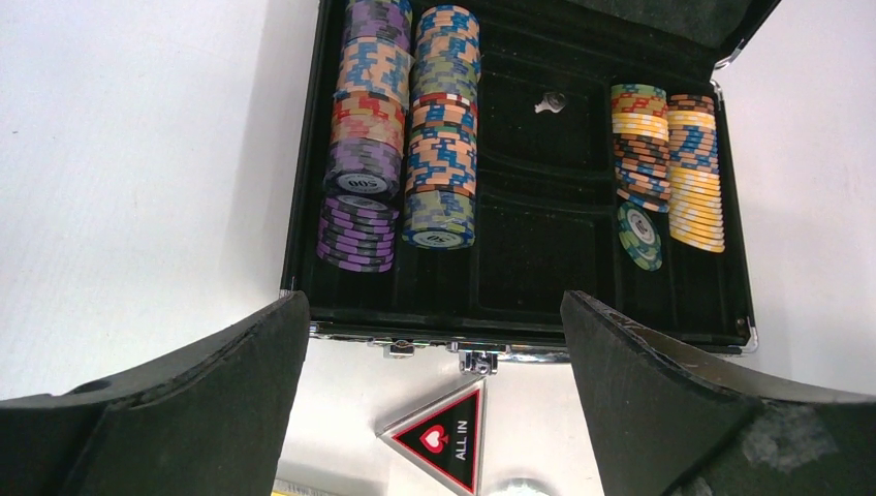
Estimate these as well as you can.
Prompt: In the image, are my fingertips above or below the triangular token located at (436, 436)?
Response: above

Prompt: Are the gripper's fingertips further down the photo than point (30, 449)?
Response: no

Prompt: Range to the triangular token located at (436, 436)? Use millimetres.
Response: ~245 mm

